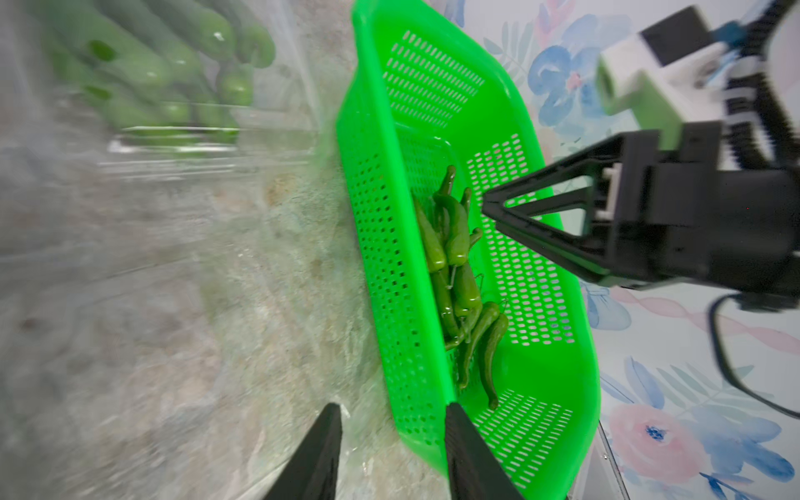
Hey, is the small green pepper at (456,247) within 10 inches of your fingertips right now?
Options: No | Yes
=> Yes
From the jaws, how far left or right is the green basket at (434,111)?
Options: left 1.9 inches | right 1.9 inches
=> right 1.9 inches
Given the wrist camera frame, should the end effector be moved up or down to point directly at the green basket?
Options: down | up
=> up
Along the line the hand is pointing, how far ahead of the fingertips does the green basket lie?
Options: 12.1 inches | 22.1 inches
=> 12.1 inches
